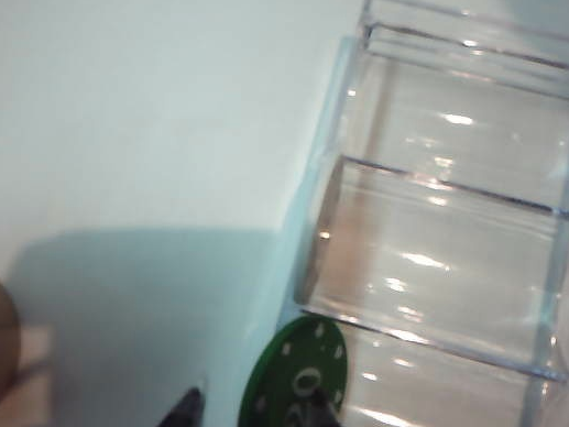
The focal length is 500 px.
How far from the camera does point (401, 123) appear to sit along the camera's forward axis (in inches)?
5.79

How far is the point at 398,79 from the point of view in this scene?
0.149 m

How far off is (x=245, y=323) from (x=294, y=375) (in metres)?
0.033

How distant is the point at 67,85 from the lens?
0.154 meters

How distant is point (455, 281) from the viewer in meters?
0.139

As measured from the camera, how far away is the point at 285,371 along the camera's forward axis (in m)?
0.108

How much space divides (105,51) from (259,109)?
51 mm

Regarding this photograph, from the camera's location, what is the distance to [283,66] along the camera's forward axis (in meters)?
0.152

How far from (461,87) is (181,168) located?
0.286 ft

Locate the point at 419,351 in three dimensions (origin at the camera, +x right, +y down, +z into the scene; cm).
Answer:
(3.7, 3.8, 13.6)

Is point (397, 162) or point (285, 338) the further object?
point (397, 162)

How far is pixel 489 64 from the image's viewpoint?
149 mm

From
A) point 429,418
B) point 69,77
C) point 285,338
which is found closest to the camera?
point 285,338

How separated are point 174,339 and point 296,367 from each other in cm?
4.4

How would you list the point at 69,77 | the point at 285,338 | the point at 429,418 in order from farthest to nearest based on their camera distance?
the point at 69,77, the point at 429,418, the point at 285,338

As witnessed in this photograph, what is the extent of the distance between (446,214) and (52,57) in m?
0.127

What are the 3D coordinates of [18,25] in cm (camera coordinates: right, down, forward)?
(-8.2, -5.8, 15.8)

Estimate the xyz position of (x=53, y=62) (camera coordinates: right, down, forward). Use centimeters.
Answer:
(-7.0, -4.6, 15.6)

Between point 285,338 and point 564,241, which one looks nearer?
point 285,338

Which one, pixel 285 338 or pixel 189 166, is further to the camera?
pixel 189 166

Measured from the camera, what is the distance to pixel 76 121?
152 millimetres

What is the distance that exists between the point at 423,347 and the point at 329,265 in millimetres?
34

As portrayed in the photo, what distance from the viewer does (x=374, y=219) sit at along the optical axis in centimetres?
14.3
